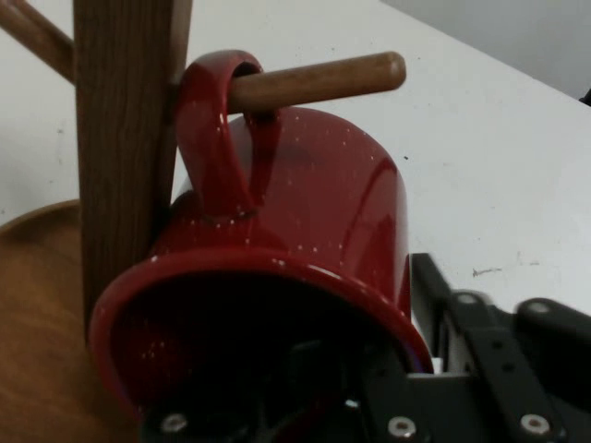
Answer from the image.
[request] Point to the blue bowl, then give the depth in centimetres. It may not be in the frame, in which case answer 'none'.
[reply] none
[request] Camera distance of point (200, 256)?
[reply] It's 14.2 cm away.
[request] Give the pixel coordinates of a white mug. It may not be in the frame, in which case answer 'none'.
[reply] none
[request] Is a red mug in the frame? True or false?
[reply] true
